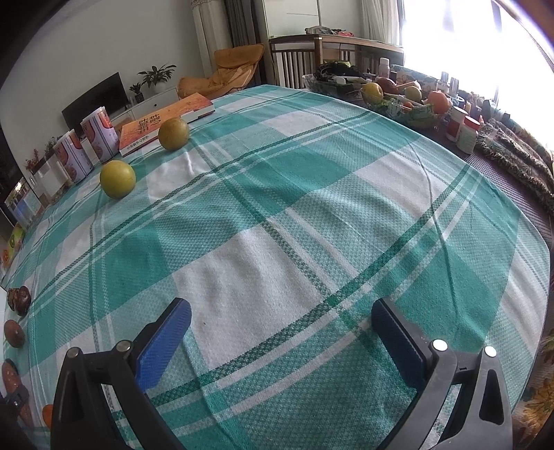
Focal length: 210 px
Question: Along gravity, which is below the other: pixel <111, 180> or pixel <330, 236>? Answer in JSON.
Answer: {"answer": "pixel <330, 236>"}

